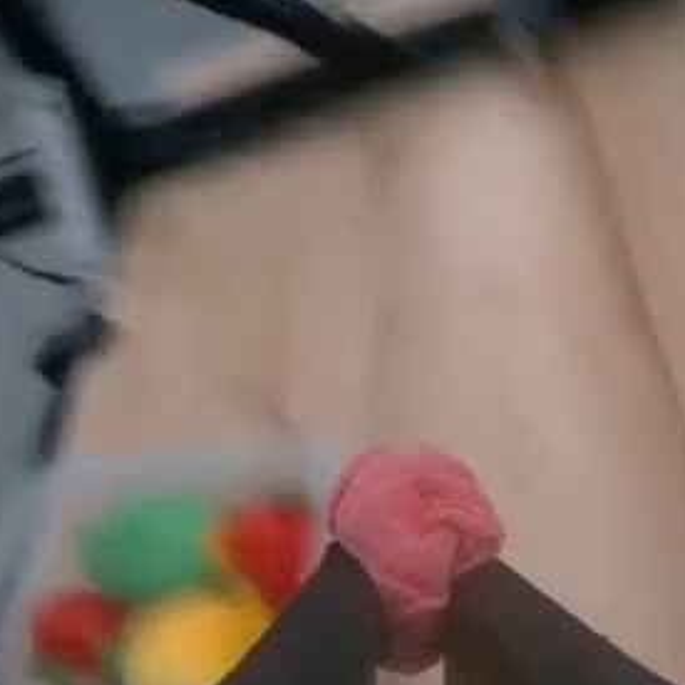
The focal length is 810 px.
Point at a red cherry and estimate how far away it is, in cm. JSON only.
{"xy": [78, 619], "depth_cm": 35.6}
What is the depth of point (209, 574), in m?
0.320
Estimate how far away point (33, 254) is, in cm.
63.2
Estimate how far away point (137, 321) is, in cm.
51.6
